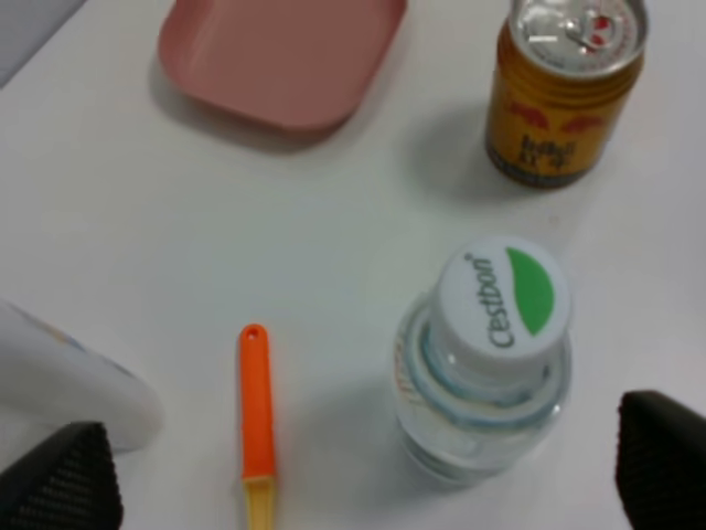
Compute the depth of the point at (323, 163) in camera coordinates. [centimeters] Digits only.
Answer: 34.9
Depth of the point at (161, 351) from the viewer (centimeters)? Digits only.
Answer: 30.1
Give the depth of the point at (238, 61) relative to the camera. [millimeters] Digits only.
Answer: 390
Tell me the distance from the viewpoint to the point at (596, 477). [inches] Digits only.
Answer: 10.9
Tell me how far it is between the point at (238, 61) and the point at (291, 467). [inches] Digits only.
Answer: 9.2
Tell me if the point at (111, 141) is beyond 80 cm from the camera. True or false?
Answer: False
